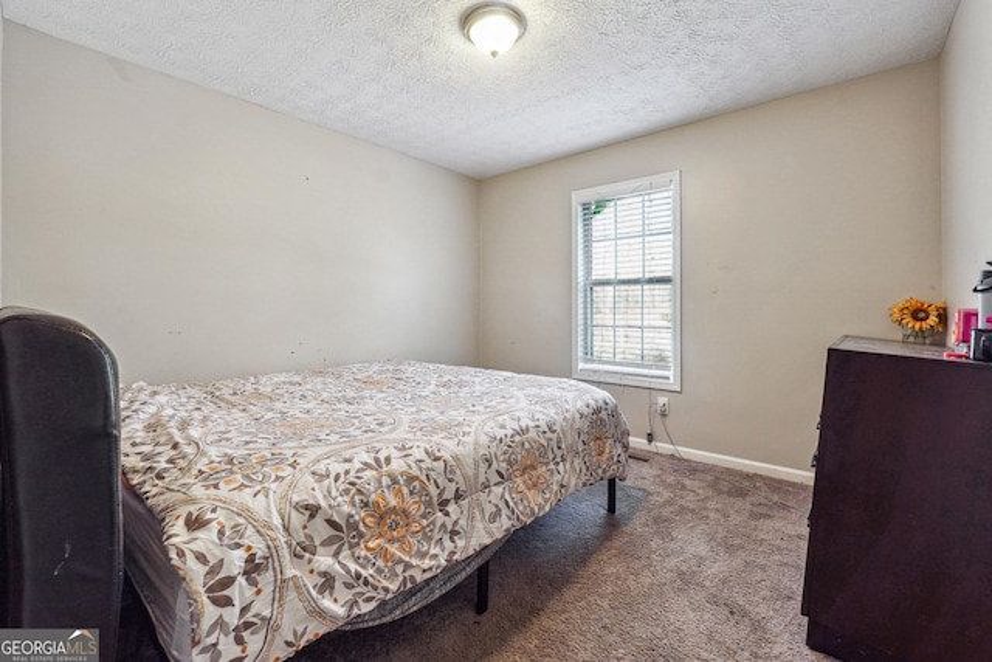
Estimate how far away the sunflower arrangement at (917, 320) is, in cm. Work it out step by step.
Edges: (889, 318), (947, 318)
Physical span ≈ 29.6 cm
Apparent span = 947 − 889 = 58 px
Focal length ≈ 430 px
Depth = focal length × physical span / apparent span = 430 × 29.6 / 58 = 219.4 cm
